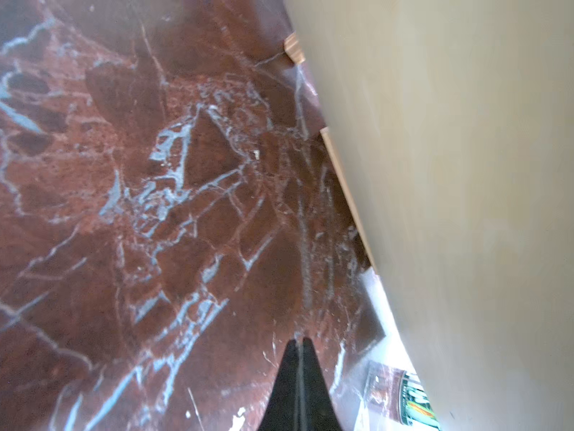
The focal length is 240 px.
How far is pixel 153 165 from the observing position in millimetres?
125

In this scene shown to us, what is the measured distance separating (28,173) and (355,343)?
0.298 meters

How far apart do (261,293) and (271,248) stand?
0.032 meters

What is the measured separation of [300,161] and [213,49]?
0.103 meters

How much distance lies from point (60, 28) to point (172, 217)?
0.084 m

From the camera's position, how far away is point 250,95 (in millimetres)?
180

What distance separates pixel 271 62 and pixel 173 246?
15.8 cm

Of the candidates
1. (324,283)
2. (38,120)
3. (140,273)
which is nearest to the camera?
(38,120)

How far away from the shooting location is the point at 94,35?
0.362 ft

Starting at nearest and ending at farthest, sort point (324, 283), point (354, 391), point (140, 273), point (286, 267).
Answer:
point (140, 273) → point (286, 267) → point (324, 283) → point (354, 391)

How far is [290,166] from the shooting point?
0.209m

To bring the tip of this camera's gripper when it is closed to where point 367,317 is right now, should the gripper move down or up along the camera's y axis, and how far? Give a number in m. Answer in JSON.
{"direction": "down", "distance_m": 0.074}

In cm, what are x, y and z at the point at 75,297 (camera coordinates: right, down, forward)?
(-8.3, 3.0, 10.0)

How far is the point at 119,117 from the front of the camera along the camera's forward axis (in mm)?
115

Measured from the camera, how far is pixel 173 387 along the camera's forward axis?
4.92 inches

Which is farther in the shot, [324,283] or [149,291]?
[324,283]

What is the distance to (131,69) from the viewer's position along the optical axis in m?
0.121

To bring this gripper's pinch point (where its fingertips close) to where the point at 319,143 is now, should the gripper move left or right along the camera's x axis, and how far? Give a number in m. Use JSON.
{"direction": "right", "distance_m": 0.029}

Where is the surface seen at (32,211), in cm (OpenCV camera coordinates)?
(-9.3, -0.2, 9.3)

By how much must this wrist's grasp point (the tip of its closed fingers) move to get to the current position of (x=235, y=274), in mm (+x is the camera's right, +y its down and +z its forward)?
(-38, -14, 63)

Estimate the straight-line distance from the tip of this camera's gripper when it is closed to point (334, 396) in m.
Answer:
0.189

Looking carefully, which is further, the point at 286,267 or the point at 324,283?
the point at 324,283

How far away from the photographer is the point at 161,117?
0.130m

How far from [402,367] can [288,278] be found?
348 mm

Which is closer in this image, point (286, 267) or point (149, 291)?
point (149, 291)

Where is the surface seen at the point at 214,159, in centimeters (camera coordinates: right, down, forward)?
(-4.5, -3.3, 15.3)

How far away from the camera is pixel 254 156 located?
17.9 centimetres
